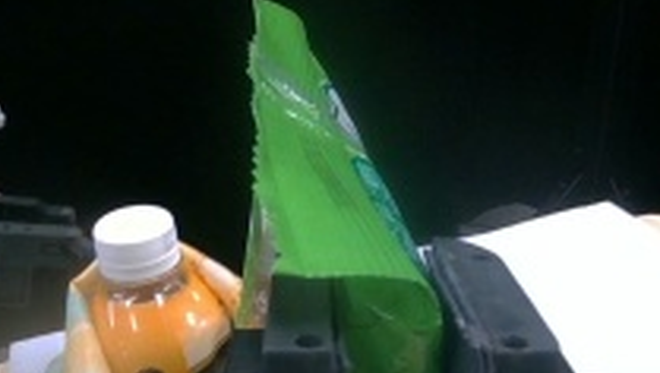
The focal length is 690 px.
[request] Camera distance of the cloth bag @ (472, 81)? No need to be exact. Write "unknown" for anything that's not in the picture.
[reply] unknown
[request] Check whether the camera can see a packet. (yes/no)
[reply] yes
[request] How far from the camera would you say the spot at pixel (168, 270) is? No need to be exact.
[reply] 255 mm
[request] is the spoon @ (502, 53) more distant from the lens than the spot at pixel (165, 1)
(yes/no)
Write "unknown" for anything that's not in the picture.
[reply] unknown
